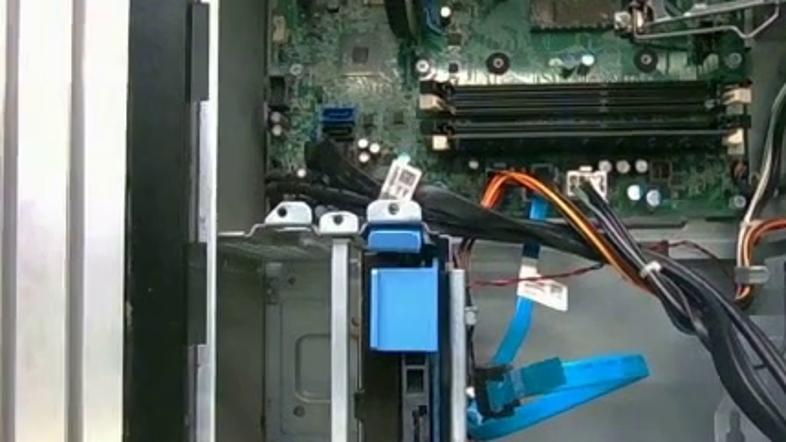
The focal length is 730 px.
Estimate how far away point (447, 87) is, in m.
0.362
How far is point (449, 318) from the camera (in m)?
0.243
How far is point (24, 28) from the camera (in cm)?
41.6
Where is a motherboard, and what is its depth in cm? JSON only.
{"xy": [460, 28], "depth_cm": 37.6}
